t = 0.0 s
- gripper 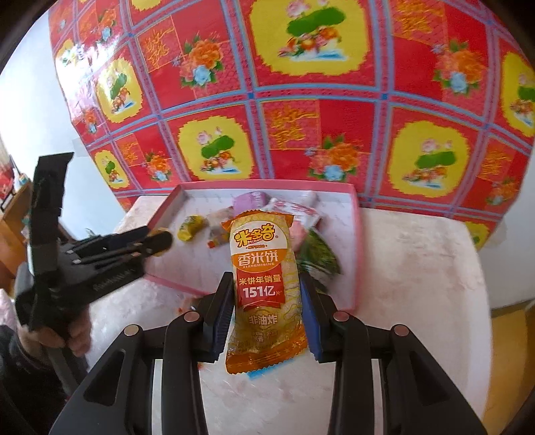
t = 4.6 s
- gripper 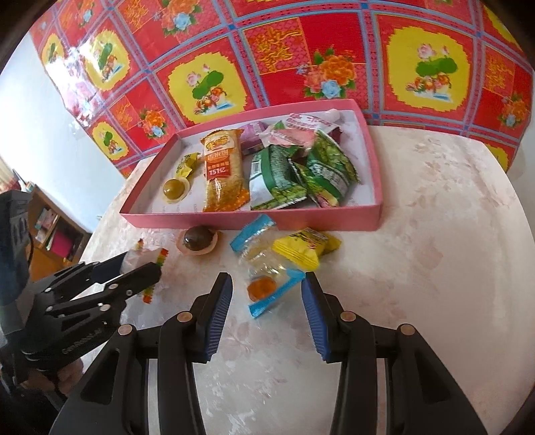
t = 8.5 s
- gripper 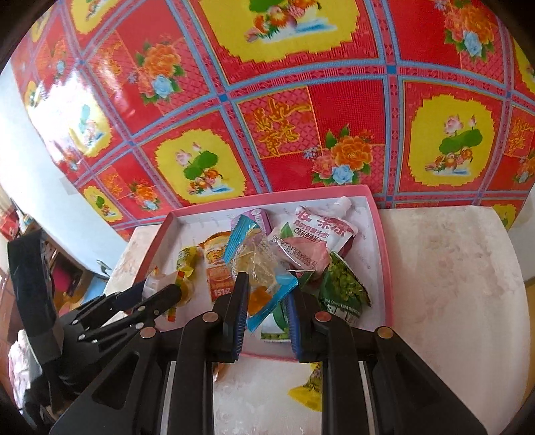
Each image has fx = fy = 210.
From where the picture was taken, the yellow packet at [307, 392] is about 10.4 centimeters away.
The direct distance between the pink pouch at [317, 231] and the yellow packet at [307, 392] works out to 13.9 centimeters.
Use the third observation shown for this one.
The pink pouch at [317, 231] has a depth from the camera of 18.9 centimeters.
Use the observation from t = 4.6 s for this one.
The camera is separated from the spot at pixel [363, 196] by 15.9 centimeters.
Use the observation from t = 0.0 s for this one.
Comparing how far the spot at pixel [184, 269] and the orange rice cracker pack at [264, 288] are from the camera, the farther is the spot at pixel [184, 269].
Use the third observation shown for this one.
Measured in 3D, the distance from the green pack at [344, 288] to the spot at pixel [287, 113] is 15.5 centimeters.
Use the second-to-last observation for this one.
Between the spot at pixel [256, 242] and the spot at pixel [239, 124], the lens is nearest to the spot at pixel [256, 242].
